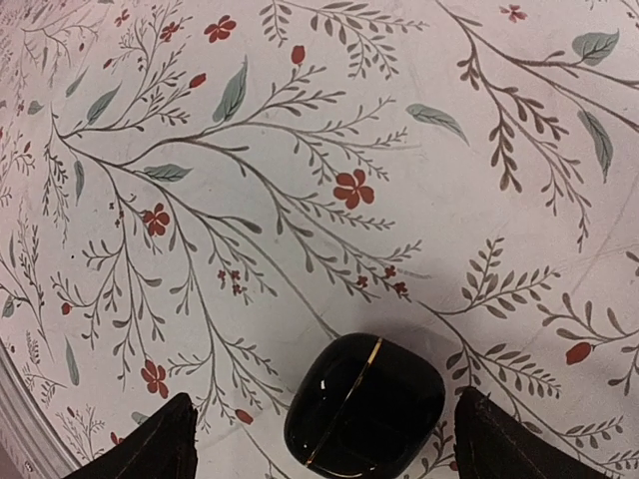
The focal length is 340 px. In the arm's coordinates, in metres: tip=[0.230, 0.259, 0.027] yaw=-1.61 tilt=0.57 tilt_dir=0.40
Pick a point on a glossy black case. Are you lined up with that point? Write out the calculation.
Glossy black case: pixel (366, 406)
Going straight down, the gripper lands at: (325, 411)
Error right in the picture ≈ 0.013 m
Error up in the picture ≈ 0.003 m
Picture right, in the arm's axes = (cos(yaw), sin(yaw)) = (cos(-1.61), sin(-1.61)) = (-0.039, -0.999)
Picture up, in the arm's axes = (-sin(yaw), cos(yaw)) = (0.999, -0.039)
Move = error right × picture right + error up × picture up = 0.013 × (-0.039, -0.999) + 0.003 × (0.999, -0.039) = (0.002, -0.013) m
Target = tip + move = (0.230, 0.259) + (0.002, -0.013) = (0.232, 0.246) m
Distance to move = √(0.002² + (-0.013)²) = 0.013 m
Lined up (within 0.02 m)? 0.013 < 0.02, so yes
